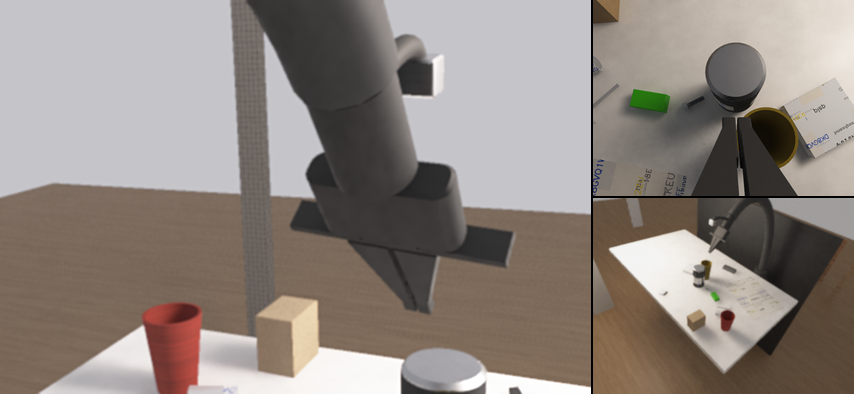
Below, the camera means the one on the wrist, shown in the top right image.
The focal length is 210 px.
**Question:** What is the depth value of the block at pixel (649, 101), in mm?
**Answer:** 324 mm

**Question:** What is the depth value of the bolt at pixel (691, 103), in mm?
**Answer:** 331 mm

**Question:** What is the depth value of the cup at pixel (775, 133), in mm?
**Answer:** 288 mm

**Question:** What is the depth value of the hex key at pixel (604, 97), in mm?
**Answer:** 346 mm

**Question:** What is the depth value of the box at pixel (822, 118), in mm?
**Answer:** 303 mm

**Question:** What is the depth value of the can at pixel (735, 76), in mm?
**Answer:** 218 mm

